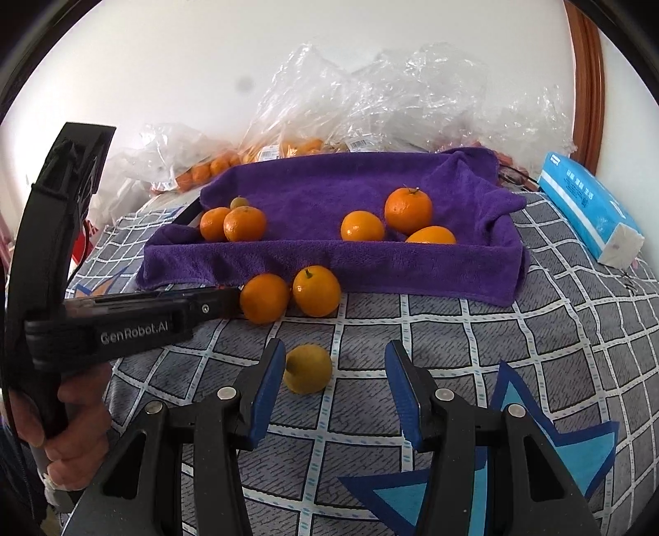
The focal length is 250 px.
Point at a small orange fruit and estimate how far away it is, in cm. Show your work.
Location: (316, 289)
Edge pixels: (302, 270), (330, 312)
Apparent span = √((330 − 302)² + (312 − 270)²) = 50 px
Actual span ≈ 3.2 cm
Distance from the camera = focal length × actual span ÷ apparent span = 250 × 3.2 ÷ 50 = 16.0 cm
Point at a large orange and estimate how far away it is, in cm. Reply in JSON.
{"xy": [408, 207], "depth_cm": 19.4}
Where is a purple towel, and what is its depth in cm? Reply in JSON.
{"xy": [305, 196], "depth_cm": 29.1}
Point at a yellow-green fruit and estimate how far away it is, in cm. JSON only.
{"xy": [307, 374], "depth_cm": 12.0}
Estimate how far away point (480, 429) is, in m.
0.060
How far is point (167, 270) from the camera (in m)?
0.203
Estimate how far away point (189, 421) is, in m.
0.063
